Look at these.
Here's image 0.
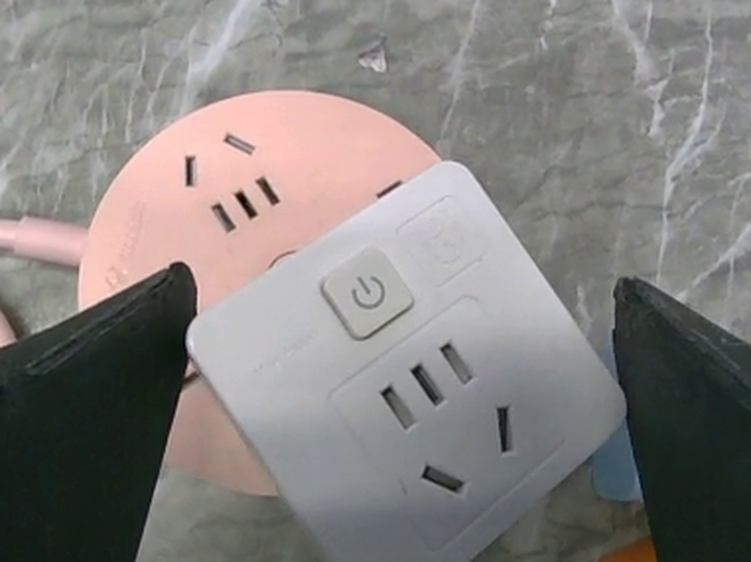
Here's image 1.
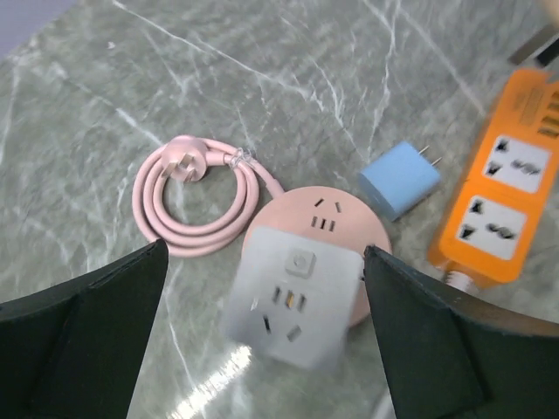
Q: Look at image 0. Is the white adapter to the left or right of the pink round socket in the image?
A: right
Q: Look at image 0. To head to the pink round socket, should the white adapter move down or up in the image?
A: up
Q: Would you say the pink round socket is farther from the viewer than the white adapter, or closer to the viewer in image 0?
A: farther
